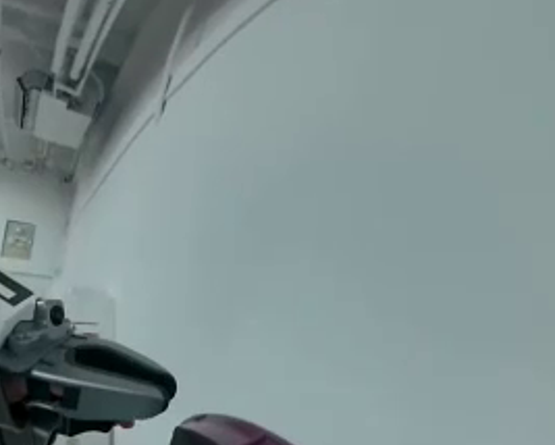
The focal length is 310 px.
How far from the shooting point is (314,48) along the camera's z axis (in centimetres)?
64.8

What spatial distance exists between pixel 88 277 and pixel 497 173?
2.38 meters

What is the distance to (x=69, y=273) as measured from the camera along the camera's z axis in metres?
3.31

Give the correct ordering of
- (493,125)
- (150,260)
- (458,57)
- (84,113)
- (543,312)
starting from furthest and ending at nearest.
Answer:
(84,113), (150,260), (458,57), (493,125), (543,312)

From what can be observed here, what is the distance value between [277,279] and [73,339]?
31.6 centimetres

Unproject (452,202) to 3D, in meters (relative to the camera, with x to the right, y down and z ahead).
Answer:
(0.189, -0.031, 0.328)

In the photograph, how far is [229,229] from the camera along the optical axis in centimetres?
66.2

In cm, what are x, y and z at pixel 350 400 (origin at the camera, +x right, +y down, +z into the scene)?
(8.8, 20.8, 32.6)

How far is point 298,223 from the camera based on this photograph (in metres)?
0.51

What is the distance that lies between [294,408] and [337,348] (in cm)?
11.6

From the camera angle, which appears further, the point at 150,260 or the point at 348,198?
the point at 150,260

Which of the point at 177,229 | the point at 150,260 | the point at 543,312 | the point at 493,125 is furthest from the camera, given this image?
the point at 150,260

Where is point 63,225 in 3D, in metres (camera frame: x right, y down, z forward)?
(-3.568, -0.151, 4.935)

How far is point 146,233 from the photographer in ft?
3.69

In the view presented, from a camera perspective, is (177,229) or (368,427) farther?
(177,229)

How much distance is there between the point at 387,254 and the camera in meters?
0.37

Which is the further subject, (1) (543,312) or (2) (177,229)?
(2) (177,229)

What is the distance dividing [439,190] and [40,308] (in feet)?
1.35

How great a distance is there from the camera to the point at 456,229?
1.028 ft

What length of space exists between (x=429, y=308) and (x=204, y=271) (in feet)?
1.67

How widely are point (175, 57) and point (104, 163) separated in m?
1.43

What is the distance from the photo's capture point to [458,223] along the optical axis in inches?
12.38

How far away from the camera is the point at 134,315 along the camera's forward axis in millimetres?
1038
